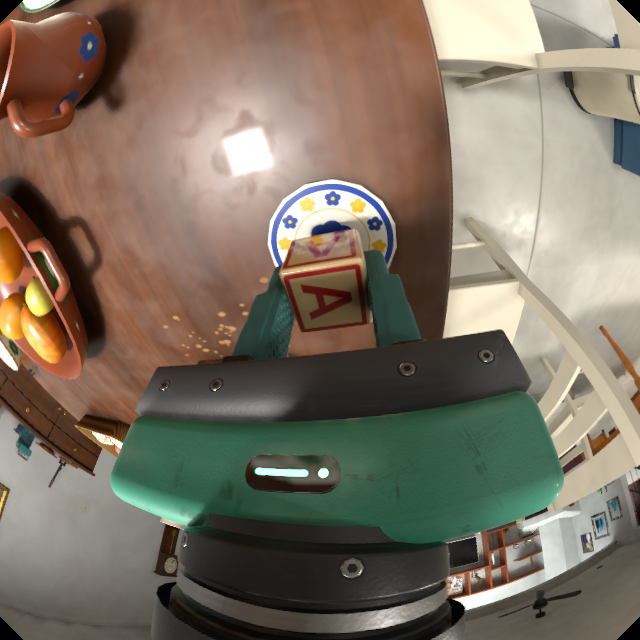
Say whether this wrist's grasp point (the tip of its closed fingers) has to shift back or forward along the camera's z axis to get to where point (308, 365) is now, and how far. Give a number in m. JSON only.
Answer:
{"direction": "back", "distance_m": 0.083}

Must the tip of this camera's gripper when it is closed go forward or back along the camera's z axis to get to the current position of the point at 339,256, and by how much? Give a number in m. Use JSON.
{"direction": "back", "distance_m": 0.033}

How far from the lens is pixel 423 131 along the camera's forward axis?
124 millimetres

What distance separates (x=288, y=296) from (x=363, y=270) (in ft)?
0.125

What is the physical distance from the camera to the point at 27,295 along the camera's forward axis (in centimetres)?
16.6

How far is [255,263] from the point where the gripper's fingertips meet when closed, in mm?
71

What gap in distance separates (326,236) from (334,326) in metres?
0.049

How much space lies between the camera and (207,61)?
96 mm

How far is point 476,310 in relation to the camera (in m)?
0.576

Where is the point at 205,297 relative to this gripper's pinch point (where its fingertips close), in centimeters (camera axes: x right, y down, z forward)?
(-10.7, 0.8, 6.6)

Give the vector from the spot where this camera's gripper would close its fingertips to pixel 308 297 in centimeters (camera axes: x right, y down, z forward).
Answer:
(-1.1, 1.7, -2.4)

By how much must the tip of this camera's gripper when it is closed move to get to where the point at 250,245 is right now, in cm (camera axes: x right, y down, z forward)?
(-5.7, -2.7, 3.3)

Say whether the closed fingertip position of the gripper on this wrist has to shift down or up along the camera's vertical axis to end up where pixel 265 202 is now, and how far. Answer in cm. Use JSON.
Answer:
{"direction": "up", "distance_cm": 5.1}

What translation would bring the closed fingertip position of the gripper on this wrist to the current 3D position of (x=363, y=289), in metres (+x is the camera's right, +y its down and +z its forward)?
(0.015, 0.014, -0.029)

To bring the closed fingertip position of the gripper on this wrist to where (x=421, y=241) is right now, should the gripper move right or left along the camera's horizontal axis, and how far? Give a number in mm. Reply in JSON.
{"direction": "right", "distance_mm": 67}

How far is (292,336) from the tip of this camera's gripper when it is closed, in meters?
0.104

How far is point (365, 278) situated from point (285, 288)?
3.8 cm

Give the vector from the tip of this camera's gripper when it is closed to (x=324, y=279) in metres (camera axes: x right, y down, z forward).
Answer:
(-0.004, 0.009, -0.031)

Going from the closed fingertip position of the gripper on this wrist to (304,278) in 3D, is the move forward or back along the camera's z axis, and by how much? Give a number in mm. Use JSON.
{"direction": "back", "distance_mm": 31}

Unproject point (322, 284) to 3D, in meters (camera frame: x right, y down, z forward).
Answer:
(0.001, -0.016, 0.121)
